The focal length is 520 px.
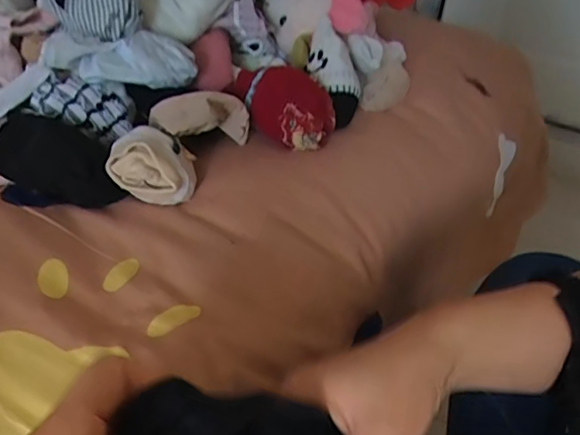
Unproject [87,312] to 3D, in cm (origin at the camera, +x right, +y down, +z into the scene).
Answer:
(-12.4, 5.8, 32.1)

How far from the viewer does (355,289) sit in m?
0.390

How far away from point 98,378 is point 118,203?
0.244 m

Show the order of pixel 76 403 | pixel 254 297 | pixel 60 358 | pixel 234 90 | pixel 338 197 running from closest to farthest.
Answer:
pixel 76 403 < pixel 60 358 < pixel 254 297 < pixel 338 197 < pixel 234 90

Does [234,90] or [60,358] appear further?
[234,90]

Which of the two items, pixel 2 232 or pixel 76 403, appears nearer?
pixel 76 403

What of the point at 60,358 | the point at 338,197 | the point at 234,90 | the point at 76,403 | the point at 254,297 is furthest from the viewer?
the point at 234,90

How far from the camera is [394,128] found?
557mm

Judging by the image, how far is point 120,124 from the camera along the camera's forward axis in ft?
1.475

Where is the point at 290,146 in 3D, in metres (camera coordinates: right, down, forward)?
(0.001, -0.065, 0.482)

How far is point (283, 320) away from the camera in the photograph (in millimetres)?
344

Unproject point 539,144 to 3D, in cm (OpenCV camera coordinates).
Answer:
(38.7, -11.4, 81.2)

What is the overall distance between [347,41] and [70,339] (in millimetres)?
396

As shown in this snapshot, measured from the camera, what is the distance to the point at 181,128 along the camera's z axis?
43.2cm

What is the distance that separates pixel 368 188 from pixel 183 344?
0.740 feet

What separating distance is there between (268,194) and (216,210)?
0.043 metres

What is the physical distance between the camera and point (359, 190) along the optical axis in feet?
1.498

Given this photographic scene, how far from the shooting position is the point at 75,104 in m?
0.430

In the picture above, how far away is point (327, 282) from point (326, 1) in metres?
0.317

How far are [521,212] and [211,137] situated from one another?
0.702 meters

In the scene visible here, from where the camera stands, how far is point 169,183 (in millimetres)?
395

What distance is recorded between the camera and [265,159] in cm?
46.6

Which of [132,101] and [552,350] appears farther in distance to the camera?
[132,101]
